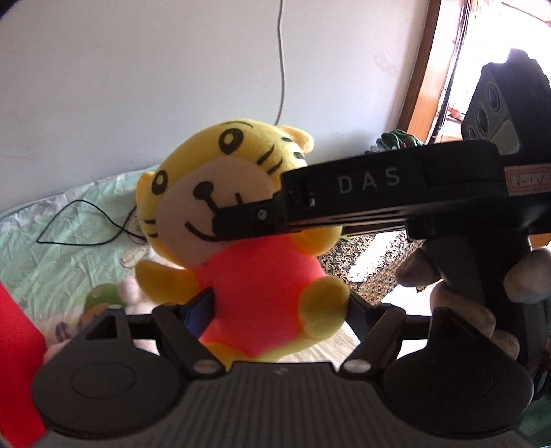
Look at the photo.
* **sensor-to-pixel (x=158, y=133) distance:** 22 in.
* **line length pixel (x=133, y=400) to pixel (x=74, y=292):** 16 in.
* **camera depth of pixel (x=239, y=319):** 5 in.
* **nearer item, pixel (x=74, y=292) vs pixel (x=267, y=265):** Pixel (x=267, y=265).
